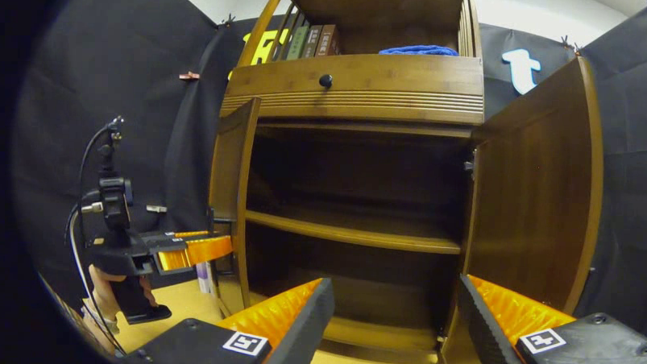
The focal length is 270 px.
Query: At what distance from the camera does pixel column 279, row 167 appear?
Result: 83.4 cm or so.
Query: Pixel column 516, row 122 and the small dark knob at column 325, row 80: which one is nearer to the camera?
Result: Going with pixel column 516, row 122.
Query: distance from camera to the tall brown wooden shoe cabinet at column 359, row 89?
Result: Close to 43.1 cm.
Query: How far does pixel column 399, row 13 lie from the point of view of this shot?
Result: Pixel column 399, row 13 sits about 65.1 cm away.
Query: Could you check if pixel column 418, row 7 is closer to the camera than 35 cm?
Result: no
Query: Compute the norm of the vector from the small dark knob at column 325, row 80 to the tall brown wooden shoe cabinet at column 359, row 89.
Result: My estimate is 6.6 cm.
